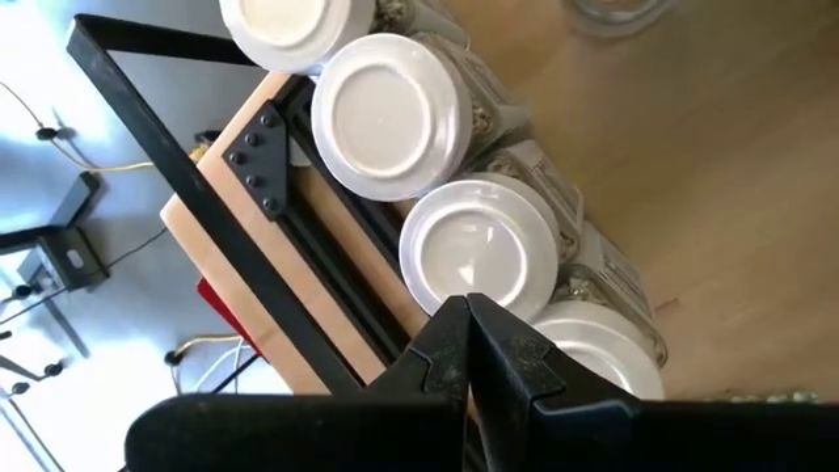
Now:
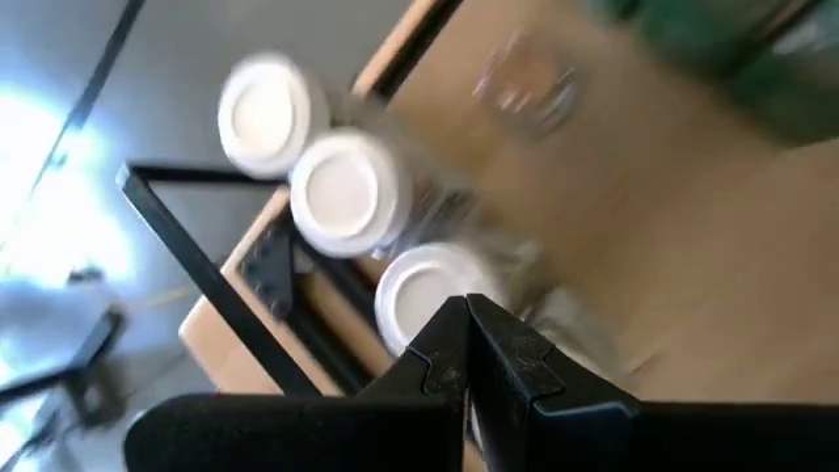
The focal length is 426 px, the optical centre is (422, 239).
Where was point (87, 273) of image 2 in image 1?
[58, 128]
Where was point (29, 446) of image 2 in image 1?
[15, 299]
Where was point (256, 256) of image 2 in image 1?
[246, 144]
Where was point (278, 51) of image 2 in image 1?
out of view
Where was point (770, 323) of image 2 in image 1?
[808, 288]
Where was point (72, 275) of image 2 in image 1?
[42, 128]
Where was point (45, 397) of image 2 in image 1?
[26, 253]
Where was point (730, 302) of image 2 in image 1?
[772, 261]
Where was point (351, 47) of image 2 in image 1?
out of view
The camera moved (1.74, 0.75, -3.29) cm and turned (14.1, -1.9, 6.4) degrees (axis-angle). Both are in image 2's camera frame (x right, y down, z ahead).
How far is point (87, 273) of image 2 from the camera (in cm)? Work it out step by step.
Same point in image 1: (58, 128)
Lens distortion: small
Corrected for the turn = (58, 128) rotated by (-14.1, 1.9, -6.4) degrees = (85, 275)
Disparity in x = 85 - 87 = -2 px, too small to triangulate
Depth: about 170.1 cm
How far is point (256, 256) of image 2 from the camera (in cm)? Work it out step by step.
Same point in image 1: (246, 144)
Lens distortion: small
Corrected for the turn = (246, 144) rotated by (-14.1, 1.9, -6.4) degrees = (262, 269)
Disparity in y = 269 - 256 = 13 px
Pixels from centre = 269 - 239 = 30 px
Depth = (focal length * move down - pixels from centre * move ahead) / disparity = (426 * 0.75 - 30 * (-3.29)) / 13 = (319.5 - (-98.7)) / 13 = 418.2 / 13 = 32.2 cm
